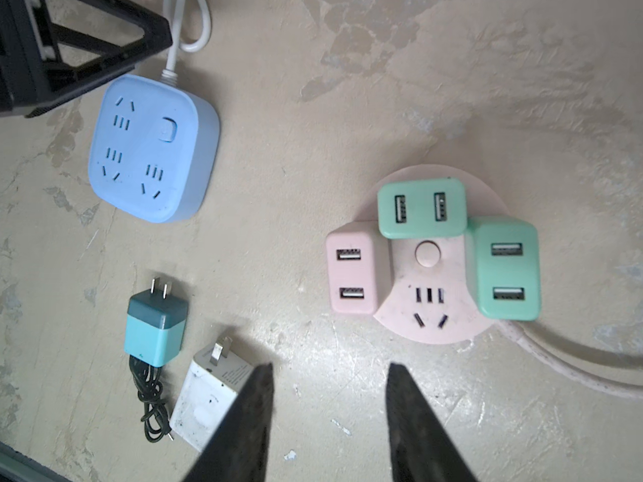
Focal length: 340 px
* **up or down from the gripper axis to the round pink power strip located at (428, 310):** down
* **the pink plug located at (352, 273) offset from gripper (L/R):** right 1.0 centimetres
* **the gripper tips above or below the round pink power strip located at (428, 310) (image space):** below
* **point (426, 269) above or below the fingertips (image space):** above
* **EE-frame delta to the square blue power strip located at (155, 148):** left 13.5 centimetres; up 0.2 centimetres; forward 18.4 centimetres
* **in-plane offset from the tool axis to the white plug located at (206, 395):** left 9.2 centimetres; down 14.5 centimetres
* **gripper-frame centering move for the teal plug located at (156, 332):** left 13.8 centimetres; down 12.0 centimetres
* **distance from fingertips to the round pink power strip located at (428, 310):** 12.5 centimetres
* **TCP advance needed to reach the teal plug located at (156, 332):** 13.2 centimetres
